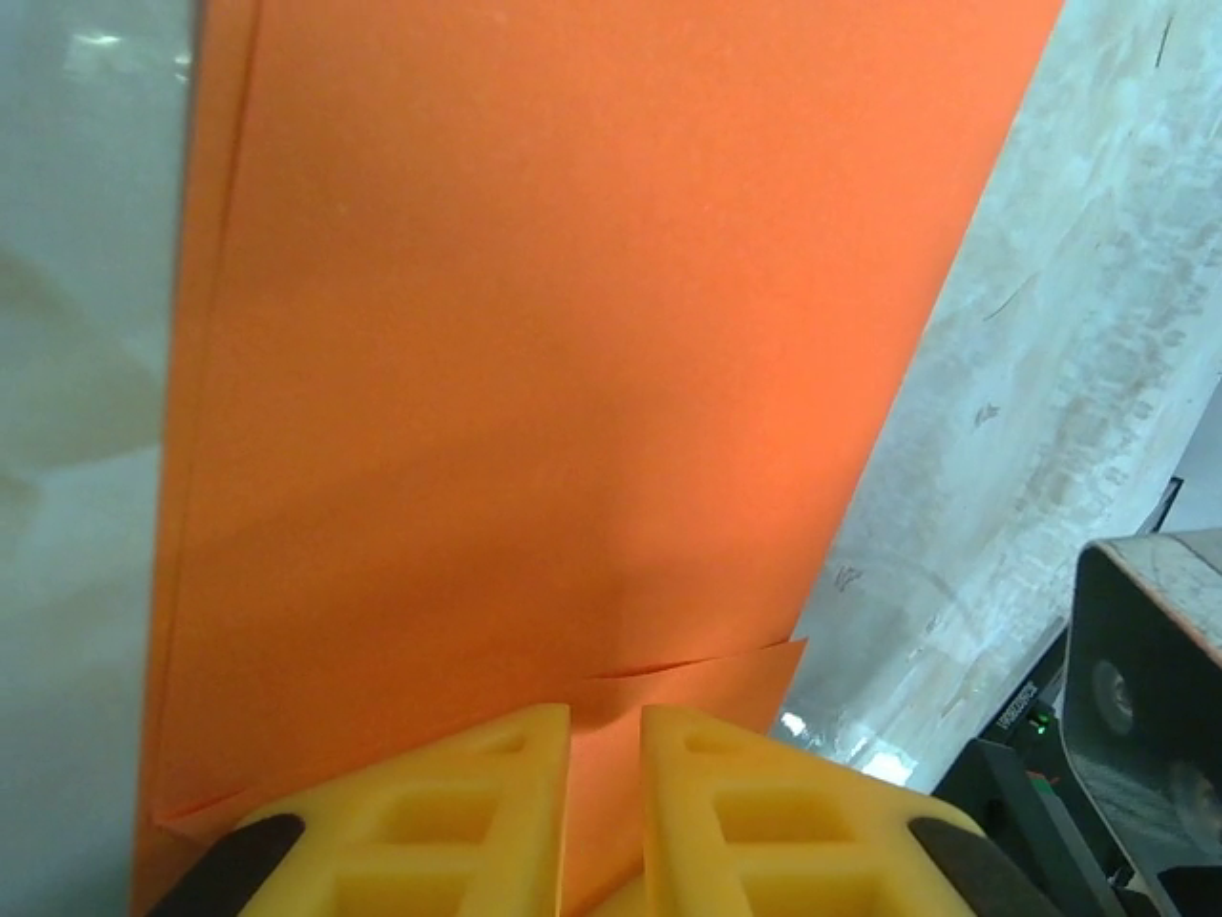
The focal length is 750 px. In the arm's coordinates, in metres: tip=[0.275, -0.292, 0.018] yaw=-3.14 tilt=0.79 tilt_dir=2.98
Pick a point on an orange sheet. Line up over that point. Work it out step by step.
Orange sheet: at (558, 287)
Spot straight below the gripper: (592, 728)
Offset right in the picture ≈ -0.003 m
Offset up in the picture ≈ 0.057 m
Picture right, in the arm's axes = (cos(yaw), sin(yaw)) = (cos(-3.14), sin(-3.14)) = (-1.000, -0.002)
Picture up, in the arm's axes = (-sin(yaw), cos(yaw)) = (0.002, -1.000)
Move = offset right * picture right + offset up * picture up = -0.003 * (-1.000, -0.002) + 0.057 * (0.002, -1.000) = (0.003, -0.057) m
New position = tip + move = (0.275, -0.292) + (0.003, -0.057) = (0.278, -0.349) m
Length of the move = sqrt(0.003^2 + (-0.057)^2) = 0.057 m
Lined up before the move (within 0.02 m)? 0.057 >= 0.02, so no
